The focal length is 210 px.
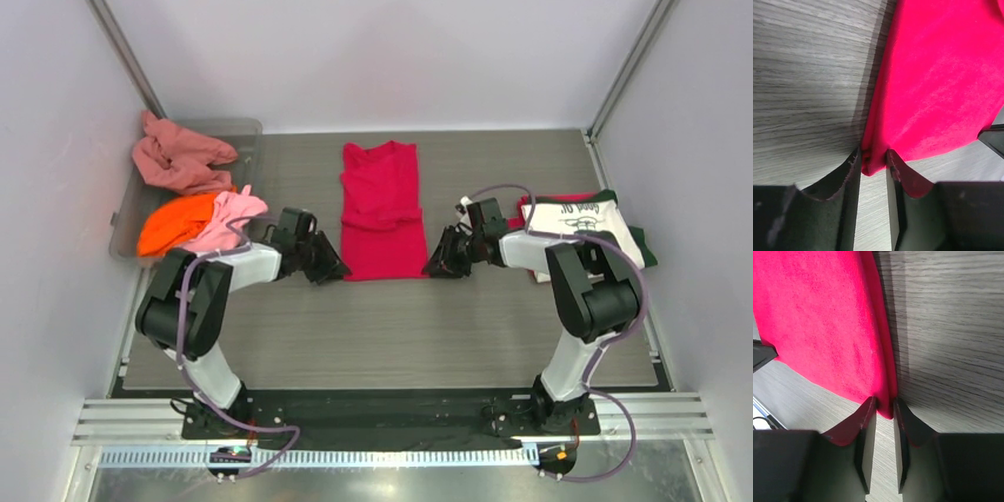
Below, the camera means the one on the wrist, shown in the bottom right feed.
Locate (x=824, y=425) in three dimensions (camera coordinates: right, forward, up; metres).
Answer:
(-0.077, 0.299, -0.071)

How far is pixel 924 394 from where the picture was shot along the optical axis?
130 millimetres

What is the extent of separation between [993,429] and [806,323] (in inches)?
6.09

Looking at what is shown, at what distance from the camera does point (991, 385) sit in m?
0.10

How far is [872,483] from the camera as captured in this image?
27.5cm

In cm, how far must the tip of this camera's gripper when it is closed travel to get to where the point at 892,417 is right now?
1.5

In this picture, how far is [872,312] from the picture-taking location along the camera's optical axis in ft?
0.38

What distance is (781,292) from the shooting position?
17.7cm

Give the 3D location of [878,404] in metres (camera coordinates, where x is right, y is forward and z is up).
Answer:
(0.000, 0.149, -0.020)

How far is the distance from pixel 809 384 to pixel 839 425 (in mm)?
188

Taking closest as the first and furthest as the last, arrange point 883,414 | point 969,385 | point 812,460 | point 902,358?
point 812,460 < point 969,385 < point 902,358 < point 883,414

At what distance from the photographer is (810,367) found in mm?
202

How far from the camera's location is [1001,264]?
0.236 feet

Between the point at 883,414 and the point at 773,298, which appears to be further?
the point at 773,298

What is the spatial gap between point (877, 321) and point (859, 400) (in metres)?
0.07

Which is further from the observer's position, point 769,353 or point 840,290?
point 769,353

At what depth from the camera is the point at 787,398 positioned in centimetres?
38.0

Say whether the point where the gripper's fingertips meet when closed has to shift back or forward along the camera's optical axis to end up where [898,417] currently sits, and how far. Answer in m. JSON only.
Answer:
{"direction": "back", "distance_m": 0.048}

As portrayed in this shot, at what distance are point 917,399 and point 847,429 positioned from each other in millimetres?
65

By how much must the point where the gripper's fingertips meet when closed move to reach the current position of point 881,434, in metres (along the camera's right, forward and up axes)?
(-0.001, 0.043, -0.037)

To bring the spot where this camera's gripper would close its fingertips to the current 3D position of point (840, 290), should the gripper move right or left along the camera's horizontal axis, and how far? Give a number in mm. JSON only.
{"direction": "left", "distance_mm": 27}

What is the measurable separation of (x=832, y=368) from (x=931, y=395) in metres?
0.09

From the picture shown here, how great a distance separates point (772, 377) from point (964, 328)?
0.38 m

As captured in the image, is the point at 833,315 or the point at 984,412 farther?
the point at 833,315

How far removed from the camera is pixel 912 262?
3.78 inches

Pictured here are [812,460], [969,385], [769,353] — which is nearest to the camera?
[812,460]

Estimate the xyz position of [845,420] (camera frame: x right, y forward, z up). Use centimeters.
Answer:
(-1.5, 9.7, -2.1)
